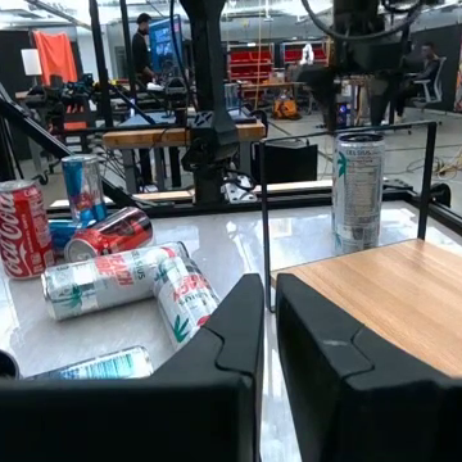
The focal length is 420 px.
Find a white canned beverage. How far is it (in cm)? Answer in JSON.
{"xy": [186, 295], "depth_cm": 36.4}
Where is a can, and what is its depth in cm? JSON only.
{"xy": [18, 217], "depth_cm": 51.8}
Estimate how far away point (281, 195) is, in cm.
83.3
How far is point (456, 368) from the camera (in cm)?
27.2
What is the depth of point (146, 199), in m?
0.83
